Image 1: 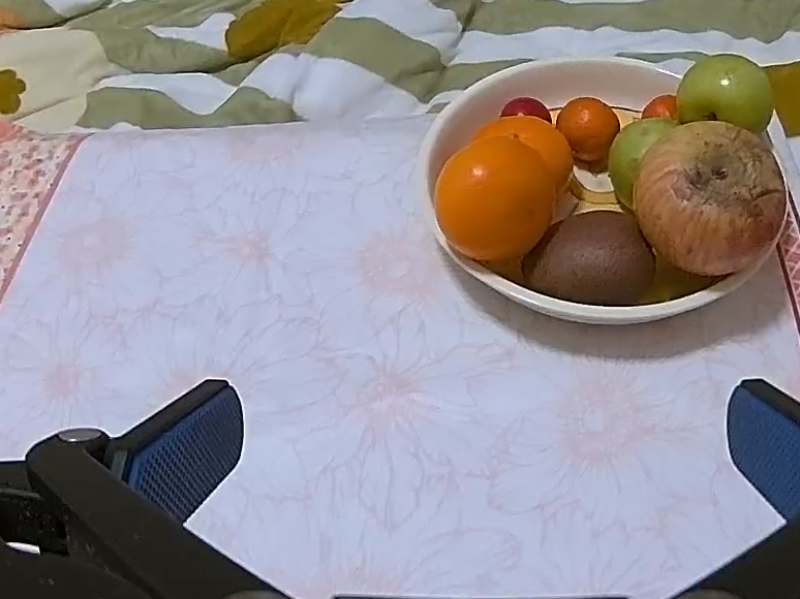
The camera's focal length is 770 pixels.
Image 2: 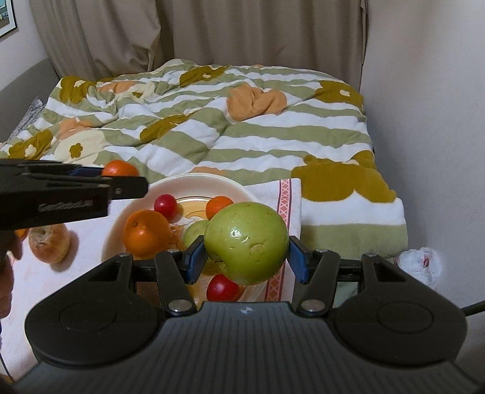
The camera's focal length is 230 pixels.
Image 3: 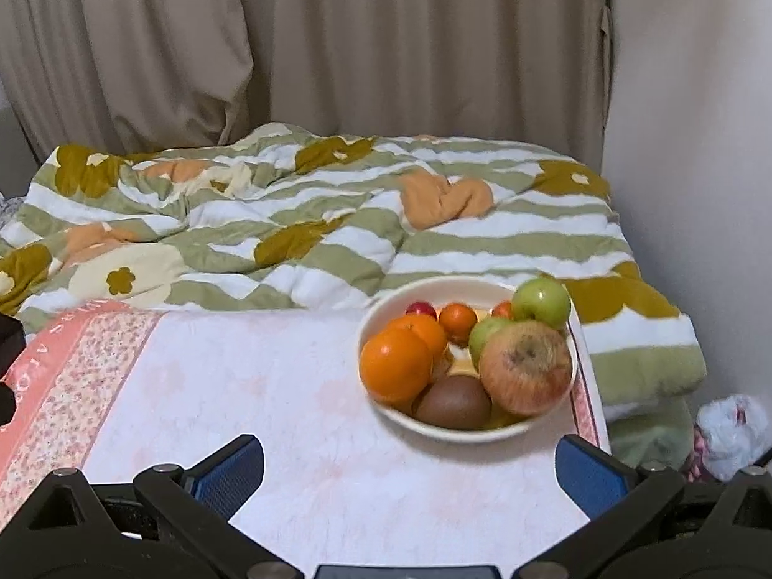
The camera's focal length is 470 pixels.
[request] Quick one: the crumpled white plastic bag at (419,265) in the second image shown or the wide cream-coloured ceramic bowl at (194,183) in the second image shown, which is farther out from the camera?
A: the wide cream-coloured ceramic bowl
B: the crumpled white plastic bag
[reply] B
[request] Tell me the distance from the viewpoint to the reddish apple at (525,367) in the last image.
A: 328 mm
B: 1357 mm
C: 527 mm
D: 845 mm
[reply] A
